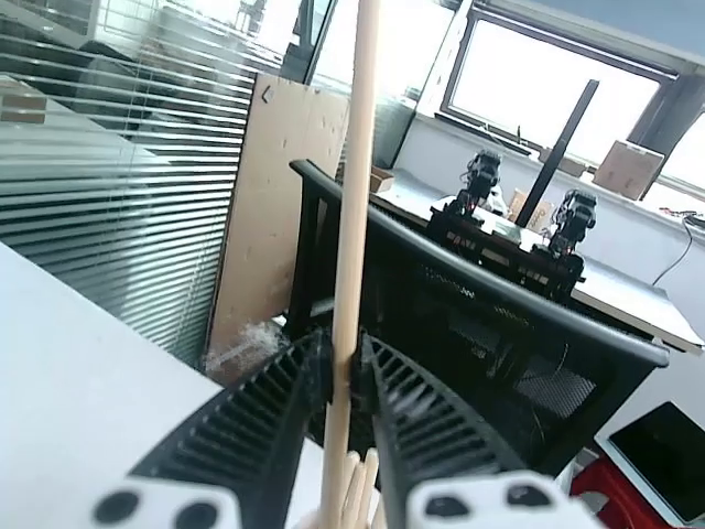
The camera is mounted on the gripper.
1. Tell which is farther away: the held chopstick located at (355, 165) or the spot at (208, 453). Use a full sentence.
Out of the held chopstick located at (355, 165) and the spot at (208, 453), the one further from the camera is the held chopstick located at (355, 165).
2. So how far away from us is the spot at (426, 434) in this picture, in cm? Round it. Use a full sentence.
The depth of the spot at (426, 434) is 9 cm.
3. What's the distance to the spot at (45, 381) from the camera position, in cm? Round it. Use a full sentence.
The spot at (45, 381) is at a depth of 41 cm.
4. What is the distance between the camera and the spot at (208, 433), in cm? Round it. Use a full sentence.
The z-distance from the camera to the spot at (208, 433) is 9 cm.
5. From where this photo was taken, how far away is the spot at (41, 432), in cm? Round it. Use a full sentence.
The camera sees the spot at (41, 432) at a depth of 37 cm.
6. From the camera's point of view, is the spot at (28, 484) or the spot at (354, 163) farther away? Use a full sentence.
Measured from the camera, the farther of the spot at (354, 163) and the spot at (28, 484) is the spot at (28, 484).
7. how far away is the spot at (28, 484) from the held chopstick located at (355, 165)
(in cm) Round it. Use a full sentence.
The straight-line distance between the held chopstick located at (355, 165) and the spot at (28, 484) is 35 cm.
